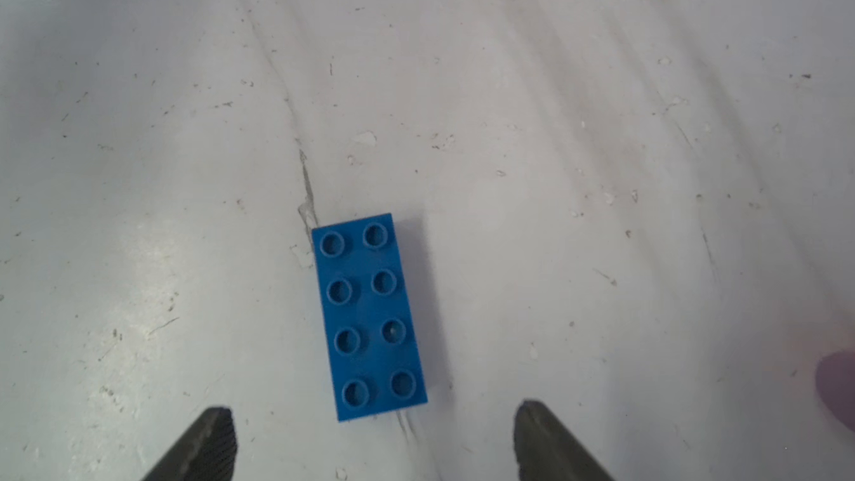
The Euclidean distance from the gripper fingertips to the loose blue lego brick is 60 millimetres.
